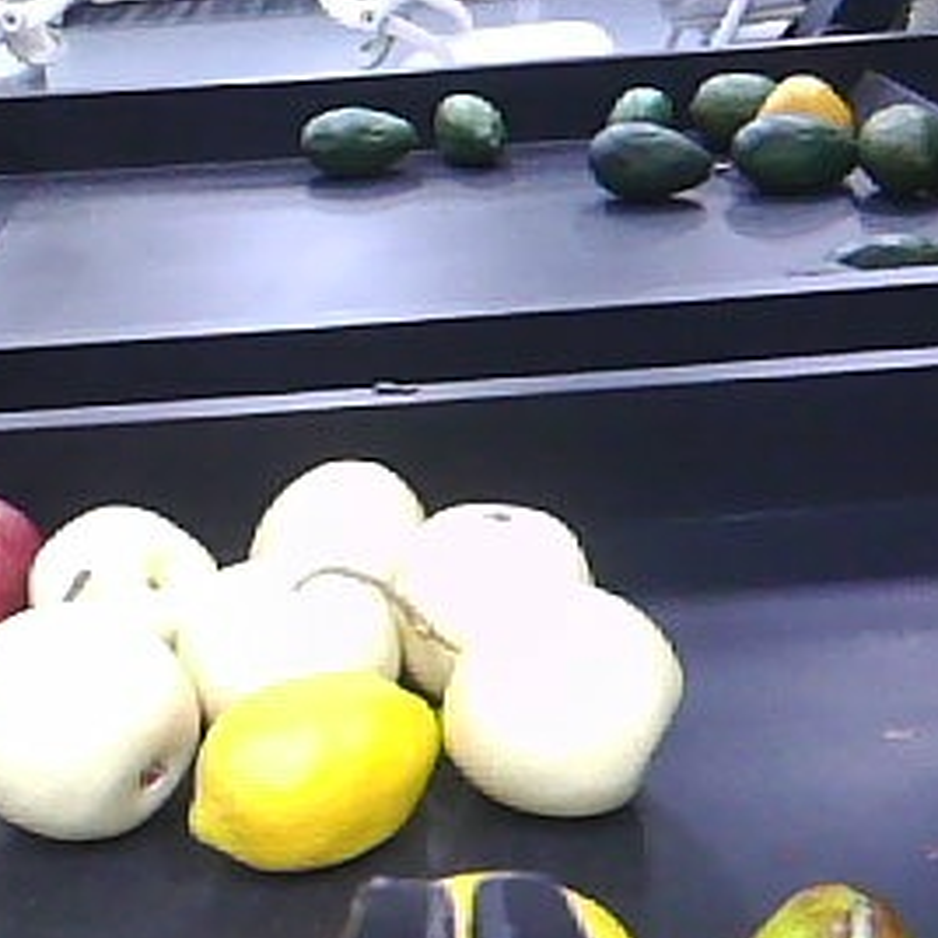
Operator: How wide is the lemon at <320, 761>, so I know how far to open the claw?
A) 0.05 metres
B) 0.08 metres
C) 0.18 metres
D) 0.12 metres
Robot: B)
Operator: What depth does the camera see the lemon at <320, 761> at?
A) 0.58 metres
B) 1.56 metres
C) 0.35 metres
D) 0.95 metres
Robot: A)
